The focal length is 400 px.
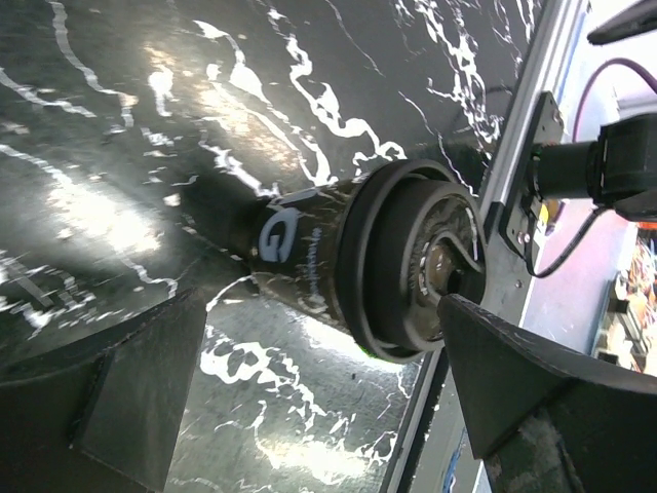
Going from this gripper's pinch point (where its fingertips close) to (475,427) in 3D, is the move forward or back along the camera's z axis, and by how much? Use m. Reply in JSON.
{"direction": "back", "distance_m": 0.034}

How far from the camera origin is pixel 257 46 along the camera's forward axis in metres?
0.226

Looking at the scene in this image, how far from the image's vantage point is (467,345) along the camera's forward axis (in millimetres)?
123

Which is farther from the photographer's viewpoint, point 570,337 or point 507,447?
point 570,337

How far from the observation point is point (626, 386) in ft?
0.215

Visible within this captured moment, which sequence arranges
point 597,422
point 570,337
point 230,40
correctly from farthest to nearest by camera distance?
point 570,337 > point 230,40 > point 597,422

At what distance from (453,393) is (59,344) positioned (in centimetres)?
34.0

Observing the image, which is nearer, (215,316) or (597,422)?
(597,422)

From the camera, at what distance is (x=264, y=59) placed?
23.0 cm

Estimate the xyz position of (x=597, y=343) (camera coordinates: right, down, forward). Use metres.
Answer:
(0.471, 0.164, 0.696)

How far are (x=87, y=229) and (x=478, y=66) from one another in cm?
37.1

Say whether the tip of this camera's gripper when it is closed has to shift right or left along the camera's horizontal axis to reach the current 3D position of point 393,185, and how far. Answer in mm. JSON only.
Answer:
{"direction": "right", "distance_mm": 27}

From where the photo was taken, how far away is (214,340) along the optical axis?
8.71 inches

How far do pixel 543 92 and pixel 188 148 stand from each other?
1.493 ft

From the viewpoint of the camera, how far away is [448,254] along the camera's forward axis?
17.3cm

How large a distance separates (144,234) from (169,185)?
28mm

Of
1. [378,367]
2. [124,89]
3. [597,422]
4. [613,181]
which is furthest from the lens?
[613,181]

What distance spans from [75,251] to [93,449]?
4.86 inches

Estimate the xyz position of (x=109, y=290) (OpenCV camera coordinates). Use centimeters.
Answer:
(-10.2, 1.9, 18.4)

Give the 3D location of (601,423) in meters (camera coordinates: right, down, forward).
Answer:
(0.044, 0.028, 0.064)

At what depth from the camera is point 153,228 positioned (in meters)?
0.196

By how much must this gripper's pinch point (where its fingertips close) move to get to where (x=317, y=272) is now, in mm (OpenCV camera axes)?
(-3, -10, 13)

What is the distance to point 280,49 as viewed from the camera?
237 millimetres

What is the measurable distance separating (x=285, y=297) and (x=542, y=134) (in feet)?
1.368

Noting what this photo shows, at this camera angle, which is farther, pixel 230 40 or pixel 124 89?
pixel 230 40

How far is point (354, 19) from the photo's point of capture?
0.274 meters

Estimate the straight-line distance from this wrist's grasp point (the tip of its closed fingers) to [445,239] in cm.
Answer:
5.7
